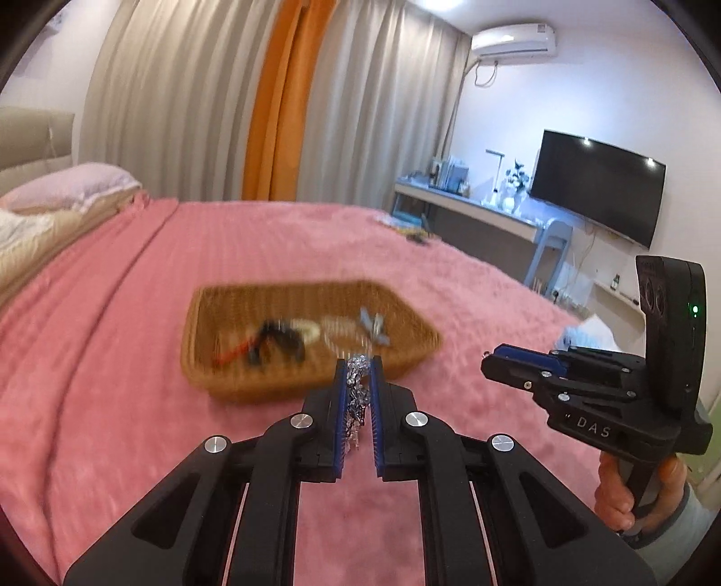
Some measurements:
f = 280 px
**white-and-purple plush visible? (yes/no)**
No.

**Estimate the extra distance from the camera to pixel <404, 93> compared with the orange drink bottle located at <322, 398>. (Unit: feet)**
I'd need a view that shows the orange drink bottle, and this one doesn't.

**Where in the image do you see the orange curtain, and how far from the camera (in feet)?**
<280, 113>, 5.3 ft

